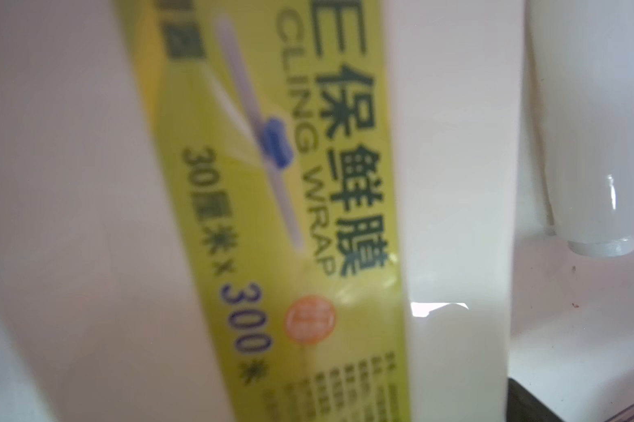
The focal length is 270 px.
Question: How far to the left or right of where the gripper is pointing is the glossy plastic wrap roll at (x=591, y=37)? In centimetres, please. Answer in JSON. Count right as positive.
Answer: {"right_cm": 13.0}

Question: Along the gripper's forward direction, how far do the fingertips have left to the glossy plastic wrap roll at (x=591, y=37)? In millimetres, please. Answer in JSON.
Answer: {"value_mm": 118}

